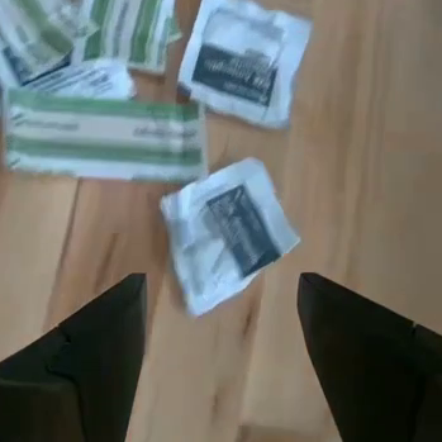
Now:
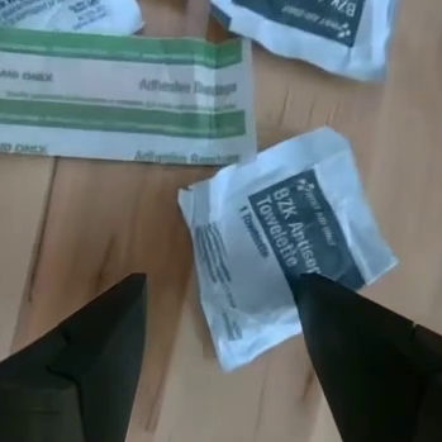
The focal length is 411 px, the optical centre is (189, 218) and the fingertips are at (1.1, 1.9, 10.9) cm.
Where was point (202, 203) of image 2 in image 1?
[175, 206]
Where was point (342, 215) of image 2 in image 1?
[264, 213]
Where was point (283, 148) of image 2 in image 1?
[224, 172]
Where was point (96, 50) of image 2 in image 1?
[107, 110]
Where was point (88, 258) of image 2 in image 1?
[100, 244]
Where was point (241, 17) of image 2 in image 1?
[198, 89]
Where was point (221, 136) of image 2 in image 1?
[186, 163]
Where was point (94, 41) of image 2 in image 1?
[106, 105]
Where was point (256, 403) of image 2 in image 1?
[214, 336]
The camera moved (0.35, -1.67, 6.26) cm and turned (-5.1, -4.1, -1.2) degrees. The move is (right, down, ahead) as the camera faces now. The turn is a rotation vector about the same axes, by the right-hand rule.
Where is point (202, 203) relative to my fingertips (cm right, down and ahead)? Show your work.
Same point in image 1: (175, 206)
Lens distortion: small
Without the rotation = (175, 206) rotated by (5.1, 4.1, 1.2) degrees = (205, 169)
Disparity in y = 169 - 203 = -34 px
Pixels from centre = 169 - 218 = -49 px
Depth = (focal length * move down - pixels from centre * move ahead) / disparity = (411 * (-1.67) - (-49) * 6.26) / (-34) = (-686.37 - (-306.74)) / (-34) = -379.63 / (-34) = 11.2 cm
Right of the camera = (x - centre x) * depth / focal length = (202 - 189) * 11.2 / 411 = 0.4 cm
Down from the camera = (y - centre y) * depth / focal length = (203 - 218) * 11.2 / 411 = -0.4 cm
From the fingertips = (right, down, depth) - fingertips = (0.4, -0.4, 11.2) - (1.1, 1.9, 10.9) = (-0.7, -2.3, 0.3) cm
Between the fingers? no
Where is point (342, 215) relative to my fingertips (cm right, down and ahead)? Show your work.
Same point in image 1: (264, 213)
Lens distortion: small
Without the rotation = (264, 213) rotated by (5.1, 4.1, 1.2) degrees = (296, 178)
Disparity in x = 296 - 342 = -46 px
Pixels from centre = 296 - 189 = 107 px
Depth = (focal length * move right - pixels from centre * move ahead) / disparity = (411 * 0.35 - 107 * 6.26) / (-46) = (143.85 - 669.82) / (-46) = -525.97 / (-46) = 11.4 cm
Right of the camera = (x - centre x) * depth / focal length = (342 - 189) * 11.4 / 411 = 4.2 cm
Down from the camera = (y - centre y) * depth / focal length = (215 - 218) * 11.4 / 411 = -0.1 cm
From the fingertips = (right, down, depth) - fingertips = (4.2, -0.1, 11.4) - (1.1, 1.9, 10.9) = (3.1, -2.0, 0.5) cm
Between the fingers? maybe
